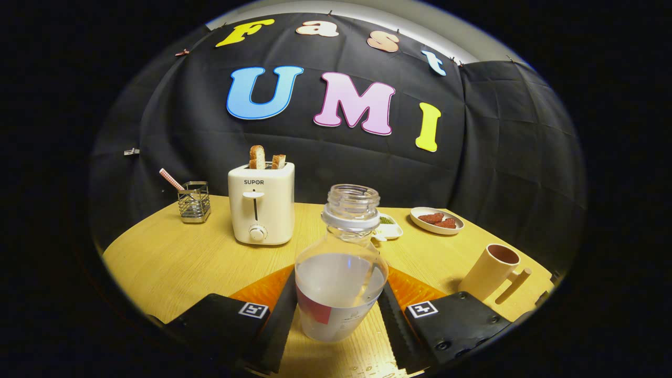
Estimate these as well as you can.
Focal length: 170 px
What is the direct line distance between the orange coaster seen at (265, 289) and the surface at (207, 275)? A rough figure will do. 181 millimeters
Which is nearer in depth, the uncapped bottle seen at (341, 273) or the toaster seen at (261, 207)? The uncapped bottle
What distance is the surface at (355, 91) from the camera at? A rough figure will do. 605 millimeters
